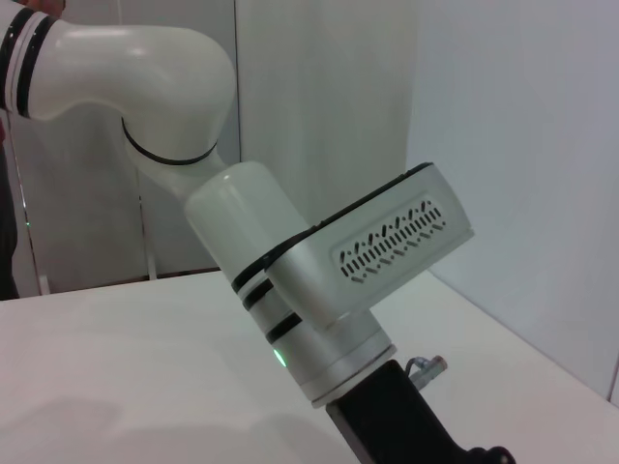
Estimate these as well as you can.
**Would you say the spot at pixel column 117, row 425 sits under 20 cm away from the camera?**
No

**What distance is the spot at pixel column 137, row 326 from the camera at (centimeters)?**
Approximately 64.3 cm.

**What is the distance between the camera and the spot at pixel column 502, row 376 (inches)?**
Roughly 22.9 in.

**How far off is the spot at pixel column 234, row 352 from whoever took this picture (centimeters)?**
Maybe 59.9 cm.

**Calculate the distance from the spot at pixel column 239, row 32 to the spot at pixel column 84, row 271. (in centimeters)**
90.8 cm

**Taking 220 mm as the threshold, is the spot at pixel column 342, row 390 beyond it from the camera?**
Yes

